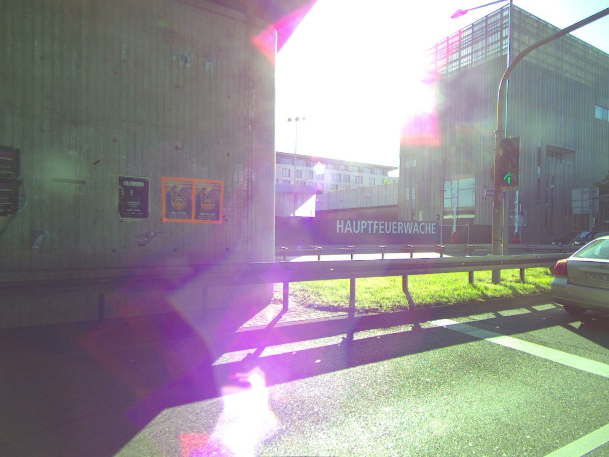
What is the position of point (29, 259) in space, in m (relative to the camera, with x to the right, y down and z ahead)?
(-3.52, 0.39, 4.79)

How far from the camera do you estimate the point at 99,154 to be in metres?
5.21

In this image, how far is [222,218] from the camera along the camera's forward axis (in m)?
6.11

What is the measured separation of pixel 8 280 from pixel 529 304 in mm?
8251

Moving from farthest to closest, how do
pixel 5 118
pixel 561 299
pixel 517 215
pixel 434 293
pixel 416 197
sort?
1. pixel 416 197
2. pixel 517 215
3. pixel 434 293
4. pixel 561 299
5. pixel 5 118

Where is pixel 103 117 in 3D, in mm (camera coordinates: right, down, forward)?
(-2778, -1479, 5199)

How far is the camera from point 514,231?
38.0 meters

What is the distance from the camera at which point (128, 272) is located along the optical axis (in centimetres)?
460

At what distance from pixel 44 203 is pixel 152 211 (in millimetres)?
1318

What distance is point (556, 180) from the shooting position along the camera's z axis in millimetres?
49895

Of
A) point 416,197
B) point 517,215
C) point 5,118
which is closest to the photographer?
point 5,118

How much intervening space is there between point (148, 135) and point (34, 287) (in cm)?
249

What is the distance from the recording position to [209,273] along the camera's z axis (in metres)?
5.10

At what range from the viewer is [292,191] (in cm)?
3020

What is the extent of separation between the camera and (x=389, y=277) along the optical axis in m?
8.69

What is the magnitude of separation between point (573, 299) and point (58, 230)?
7426mm

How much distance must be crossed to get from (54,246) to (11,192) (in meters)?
0.79

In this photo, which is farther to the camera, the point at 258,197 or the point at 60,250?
the point at 258,197

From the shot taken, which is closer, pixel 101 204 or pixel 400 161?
pixel 101 204

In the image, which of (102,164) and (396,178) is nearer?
(102,164)

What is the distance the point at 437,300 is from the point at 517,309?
153cm

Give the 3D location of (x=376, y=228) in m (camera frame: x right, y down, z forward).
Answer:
(6.56, 0.00, 34.16)

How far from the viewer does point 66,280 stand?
4.27m
